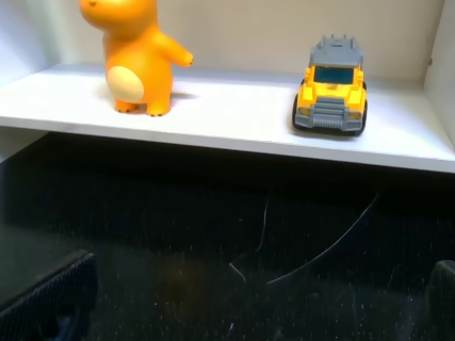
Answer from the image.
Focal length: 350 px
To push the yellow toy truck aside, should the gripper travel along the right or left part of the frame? Right.
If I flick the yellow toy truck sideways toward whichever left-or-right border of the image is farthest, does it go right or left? Left.
